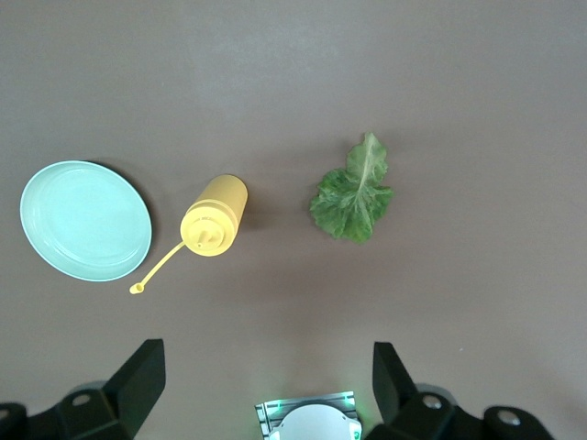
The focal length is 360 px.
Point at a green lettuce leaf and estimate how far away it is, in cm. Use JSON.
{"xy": [353, 197], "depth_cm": 54.4}
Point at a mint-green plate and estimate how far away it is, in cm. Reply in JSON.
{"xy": [85, 221], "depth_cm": 56.2}
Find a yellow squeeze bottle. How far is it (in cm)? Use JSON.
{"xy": [214, 216], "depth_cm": 39.8}
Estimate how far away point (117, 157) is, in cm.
53.5
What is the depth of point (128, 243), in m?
0.574
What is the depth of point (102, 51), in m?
0.485
